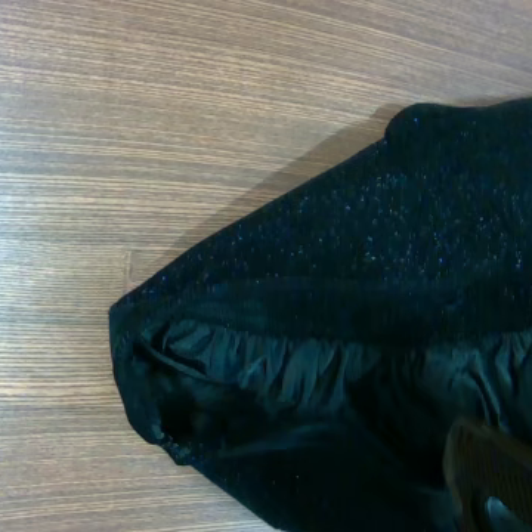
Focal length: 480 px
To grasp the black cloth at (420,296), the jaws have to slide right.
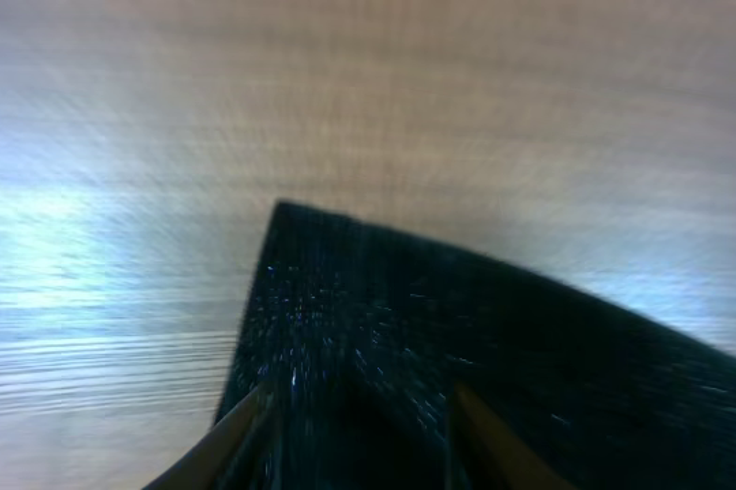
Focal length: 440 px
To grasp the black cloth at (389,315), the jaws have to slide right.
